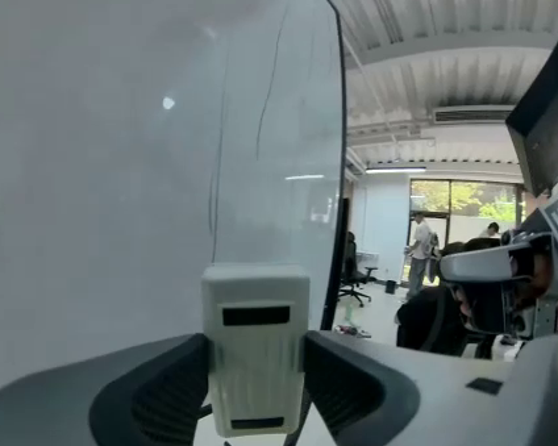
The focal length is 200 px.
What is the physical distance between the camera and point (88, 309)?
0.116 metres

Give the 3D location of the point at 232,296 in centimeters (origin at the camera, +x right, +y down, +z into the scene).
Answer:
(-2.1, 3.3, 8.4)

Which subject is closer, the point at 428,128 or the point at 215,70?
the point at 215,70

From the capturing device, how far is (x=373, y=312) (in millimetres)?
2813

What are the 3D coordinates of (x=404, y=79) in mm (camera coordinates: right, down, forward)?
(1592, -1765, 1975)

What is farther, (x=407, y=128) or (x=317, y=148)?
(x=407, y=128)

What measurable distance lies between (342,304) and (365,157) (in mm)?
3604

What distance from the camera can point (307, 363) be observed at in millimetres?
89

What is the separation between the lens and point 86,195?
0.115 meters

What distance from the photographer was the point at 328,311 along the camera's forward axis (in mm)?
418

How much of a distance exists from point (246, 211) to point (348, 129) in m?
3.896

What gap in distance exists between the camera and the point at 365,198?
5.028 metres

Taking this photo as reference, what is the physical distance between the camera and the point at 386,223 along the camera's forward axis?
4741mm

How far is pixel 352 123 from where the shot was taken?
326.8 centimetres

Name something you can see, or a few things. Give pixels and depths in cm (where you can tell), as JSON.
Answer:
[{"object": "board", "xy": [74, 161]}, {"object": "white ribbed eraser", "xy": [257, 351], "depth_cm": 8.6}]

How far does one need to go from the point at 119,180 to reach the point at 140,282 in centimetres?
9.4

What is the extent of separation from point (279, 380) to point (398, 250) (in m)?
5.323

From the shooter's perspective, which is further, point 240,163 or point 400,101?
point 400,101
